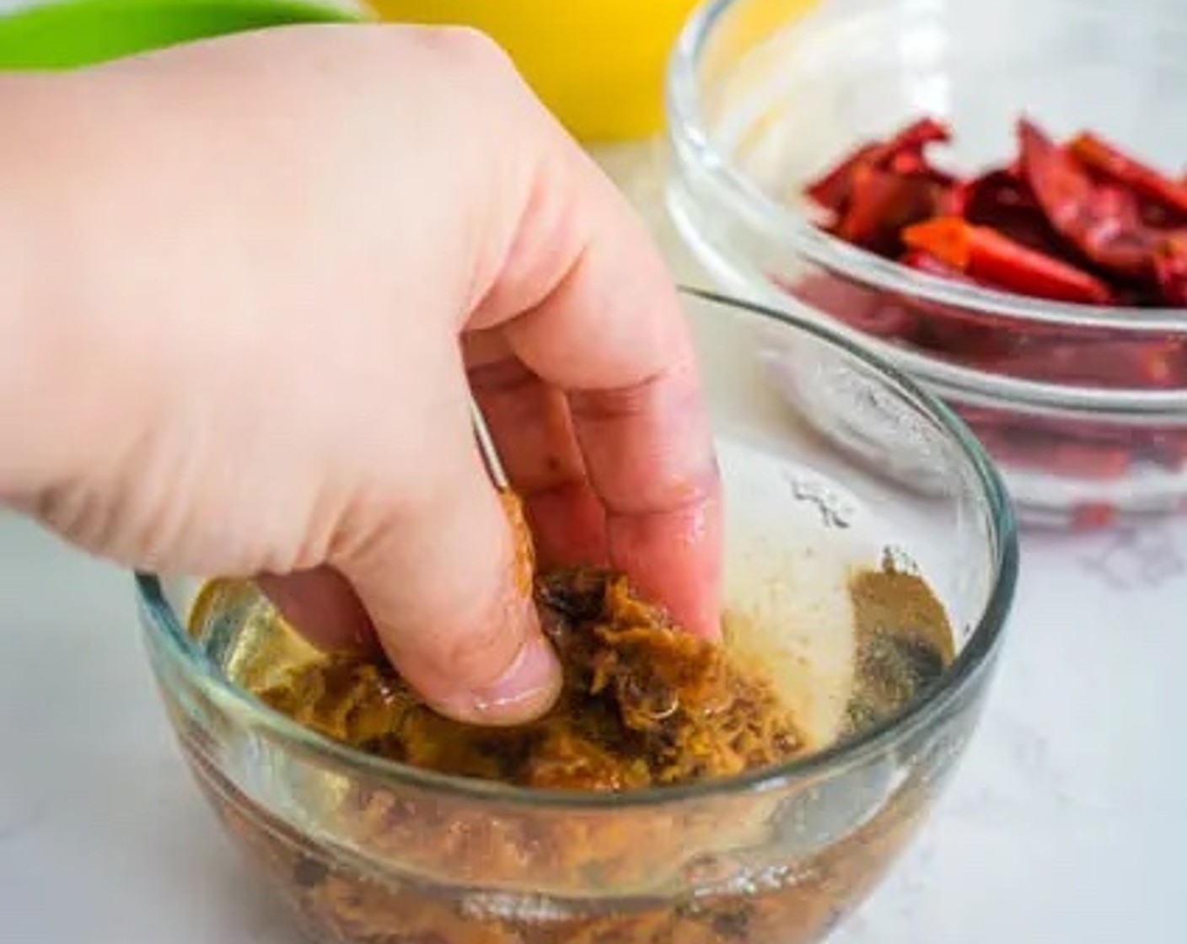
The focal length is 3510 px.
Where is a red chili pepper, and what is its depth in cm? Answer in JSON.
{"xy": [1004, 261], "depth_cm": 73.7}
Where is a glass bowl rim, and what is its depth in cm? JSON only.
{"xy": [722, 787], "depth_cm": 53.3}
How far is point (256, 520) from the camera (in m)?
0.504
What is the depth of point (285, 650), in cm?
62.1
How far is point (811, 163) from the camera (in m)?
0.834
